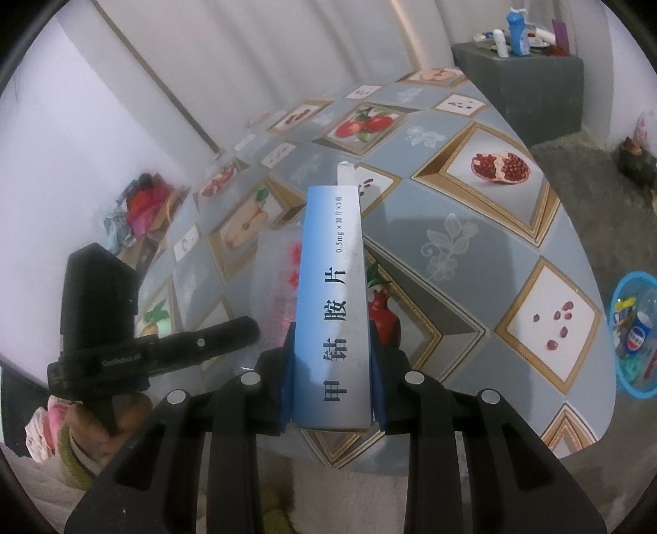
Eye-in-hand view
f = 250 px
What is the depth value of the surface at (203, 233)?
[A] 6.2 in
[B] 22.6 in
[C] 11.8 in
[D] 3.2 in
[C] 11.8 in
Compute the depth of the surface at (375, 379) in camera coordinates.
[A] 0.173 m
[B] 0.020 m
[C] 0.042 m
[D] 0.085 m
[D] 0.085 m
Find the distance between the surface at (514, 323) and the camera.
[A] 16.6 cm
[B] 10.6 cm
[B] 10.6 cm
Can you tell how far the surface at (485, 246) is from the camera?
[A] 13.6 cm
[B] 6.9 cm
[A] 13.6 cm
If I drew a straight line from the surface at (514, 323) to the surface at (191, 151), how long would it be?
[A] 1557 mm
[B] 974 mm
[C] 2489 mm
[A] 1557 mm
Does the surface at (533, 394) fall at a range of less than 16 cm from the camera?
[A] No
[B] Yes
[B] Yes
